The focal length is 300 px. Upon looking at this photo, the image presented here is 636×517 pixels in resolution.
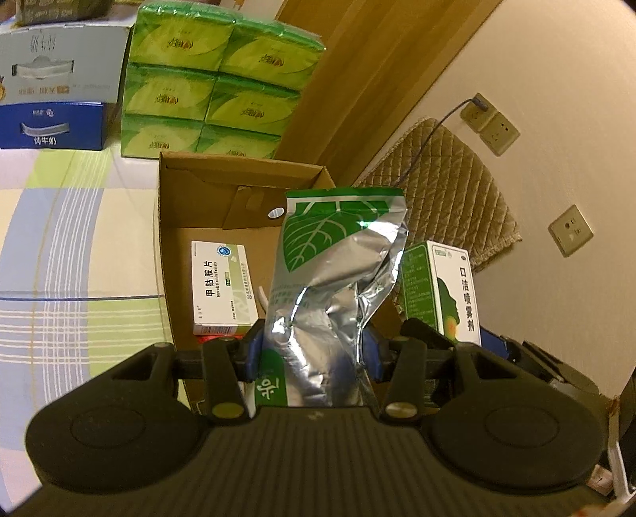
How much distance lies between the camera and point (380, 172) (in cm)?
83.8

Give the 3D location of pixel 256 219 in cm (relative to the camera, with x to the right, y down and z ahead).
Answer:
(-8.5, -5.0, 42.6)

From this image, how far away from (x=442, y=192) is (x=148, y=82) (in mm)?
676

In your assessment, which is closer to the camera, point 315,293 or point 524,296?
point 315,293

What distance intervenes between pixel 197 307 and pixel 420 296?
221 mm

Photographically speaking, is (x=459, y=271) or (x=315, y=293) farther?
(x=459, y=271)

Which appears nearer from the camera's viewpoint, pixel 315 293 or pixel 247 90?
pixel 315 293

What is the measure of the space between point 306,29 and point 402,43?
25.8 cm

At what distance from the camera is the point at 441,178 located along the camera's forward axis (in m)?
0.693

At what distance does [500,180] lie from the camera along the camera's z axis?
2.008 feet

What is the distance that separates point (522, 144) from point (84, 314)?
0.880m

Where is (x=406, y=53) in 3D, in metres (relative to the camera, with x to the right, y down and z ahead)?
(0.236, -0.518, 0.613)

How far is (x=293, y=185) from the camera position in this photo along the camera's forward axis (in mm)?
385

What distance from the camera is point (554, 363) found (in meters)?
0.157

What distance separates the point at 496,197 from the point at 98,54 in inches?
31.10

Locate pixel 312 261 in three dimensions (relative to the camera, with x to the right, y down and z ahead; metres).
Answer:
(-0.001, 0.004, 0.137)

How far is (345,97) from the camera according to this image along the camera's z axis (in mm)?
699

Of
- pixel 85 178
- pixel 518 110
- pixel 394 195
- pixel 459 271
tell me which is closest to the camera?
pixel 394 195

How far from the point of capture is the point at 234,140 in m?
0.441

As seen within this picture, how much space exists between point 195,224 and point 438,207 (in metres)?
0.577

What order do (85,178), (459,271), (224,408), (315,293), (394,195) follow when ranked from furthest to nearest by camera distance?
(85,178)
(459,271)
(394,195)
(315,293)
(224,408)

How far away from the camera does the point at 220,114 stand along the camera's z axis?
391 millimetres

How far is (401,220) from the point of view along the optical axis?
15.0 centimetres
